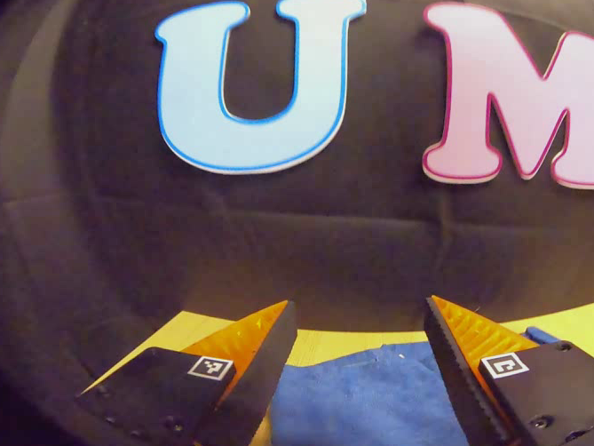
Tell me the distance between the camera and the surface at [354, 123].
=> 30.8 cm
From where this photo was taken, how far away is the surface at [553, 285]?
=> 30.9 cm
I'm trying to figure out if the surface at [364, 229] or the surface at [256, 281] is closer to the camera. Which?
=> the surface at [364, 229]
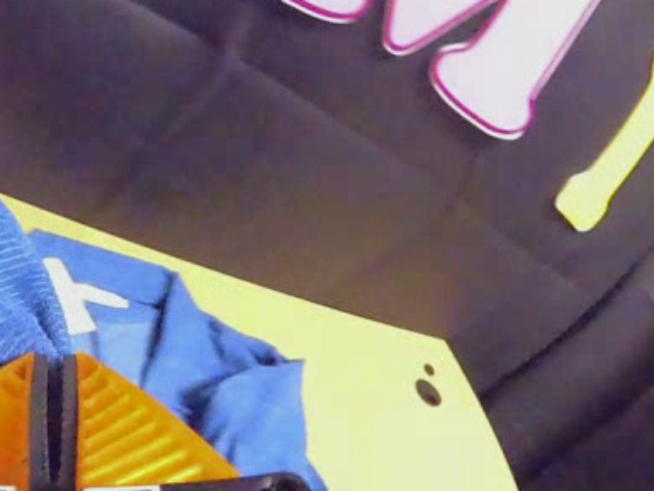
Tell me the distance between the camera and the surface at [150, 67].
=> 38.1 cm
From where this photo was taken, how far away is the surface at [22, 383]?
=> 11.3 cm
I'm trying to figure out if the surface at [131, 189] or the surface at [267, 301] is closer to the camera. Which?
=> the surface at [131, 189]
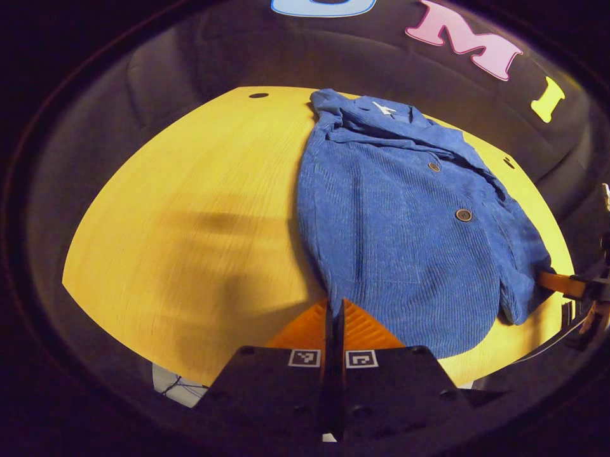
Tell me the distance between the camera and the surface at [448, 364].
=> 10.5 cm
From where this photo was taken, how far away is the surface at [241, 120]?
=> 34.4 cm
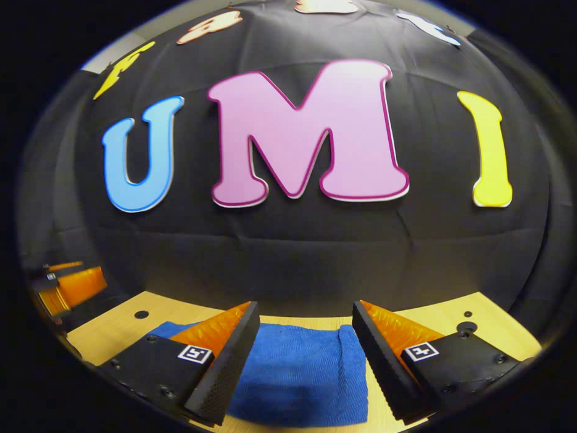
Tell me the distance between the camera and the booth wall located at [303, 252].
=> 39.4 cm
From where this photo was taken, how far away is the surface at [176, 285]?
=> 49.2 cm
